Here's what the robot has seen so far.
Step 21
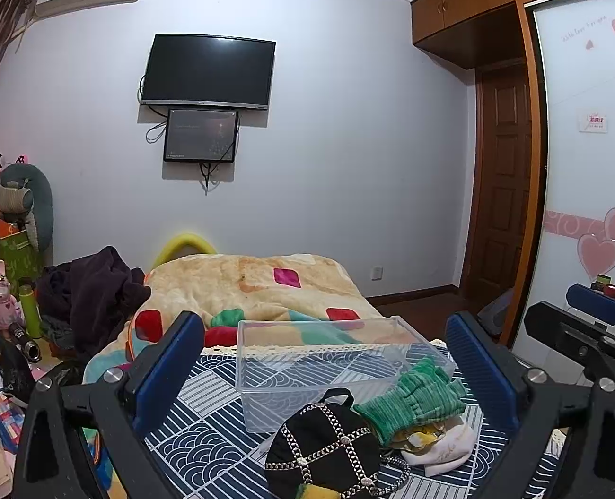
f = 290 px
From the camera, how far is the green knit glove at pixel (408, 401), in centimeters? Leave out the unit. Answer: 25.3
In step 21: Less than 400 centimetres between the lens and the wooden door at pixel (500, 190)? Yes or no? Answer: yes
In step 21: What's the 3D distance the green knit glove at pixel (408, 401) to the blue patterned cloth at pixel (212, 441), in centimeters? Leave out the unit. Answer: 21.1
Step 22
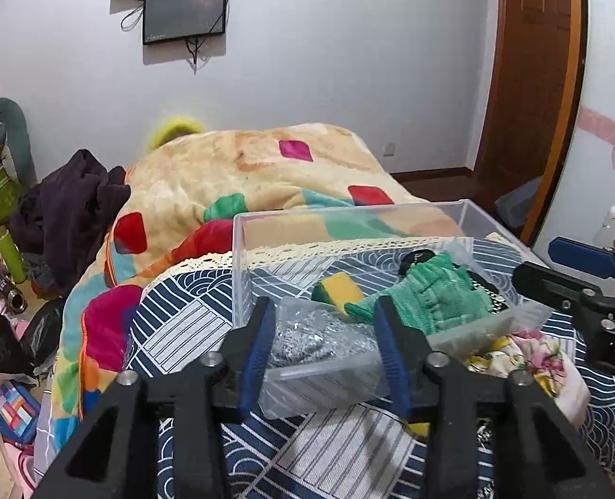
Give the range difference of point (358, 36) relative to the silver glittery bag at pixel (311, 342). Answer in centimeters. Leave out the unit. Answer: 110.1
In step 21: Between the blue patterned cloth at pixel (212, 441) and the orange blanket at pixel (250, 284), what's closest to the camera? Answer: blue patterned cloth
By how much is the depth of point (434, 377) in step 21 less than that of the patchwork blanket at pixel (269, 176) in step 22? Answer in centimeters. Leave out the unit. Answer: 34.1
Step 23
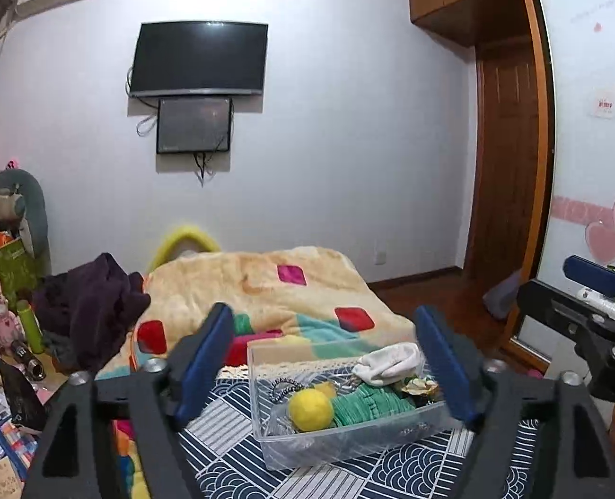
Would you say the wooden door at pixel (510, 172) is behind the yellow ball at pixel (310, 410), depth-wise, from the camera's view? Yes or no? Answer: yes
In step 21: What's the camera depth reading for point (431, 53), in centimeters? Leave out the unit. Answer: 178.7
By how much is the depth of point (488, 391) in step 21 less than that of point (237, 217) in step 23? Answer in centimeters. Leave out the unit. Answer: 150.2
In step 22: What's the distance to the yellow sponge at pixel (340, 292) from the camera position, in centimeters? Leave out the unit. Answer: 22.3
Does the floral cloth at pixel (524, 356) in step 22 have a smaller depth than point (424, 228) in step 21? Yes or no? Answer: yes
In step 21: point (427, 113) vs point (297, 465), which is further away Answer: point (427, 113)
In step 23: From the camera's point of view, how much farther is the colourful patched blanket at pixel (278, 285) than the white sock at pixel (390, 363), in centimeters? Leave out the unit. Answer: 49.2
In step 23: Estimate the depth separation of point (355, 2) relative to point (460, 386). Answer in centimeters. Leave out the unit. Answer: 130.8
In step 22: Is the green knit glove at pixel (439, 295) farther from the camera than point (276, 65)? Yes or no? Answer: no
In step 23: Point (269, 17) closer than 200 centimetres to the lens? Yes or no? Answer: yes
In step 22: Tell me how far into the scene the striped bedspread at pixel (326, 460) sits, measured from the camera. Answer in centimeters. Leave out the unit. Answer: 15.1
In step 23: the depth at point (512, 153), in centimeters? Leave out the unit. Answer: 164.3
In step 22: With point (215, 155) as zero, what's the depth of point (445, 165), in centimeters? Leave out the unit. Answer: 137.1
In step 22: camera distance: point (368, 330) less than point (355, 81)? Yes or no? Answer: yes
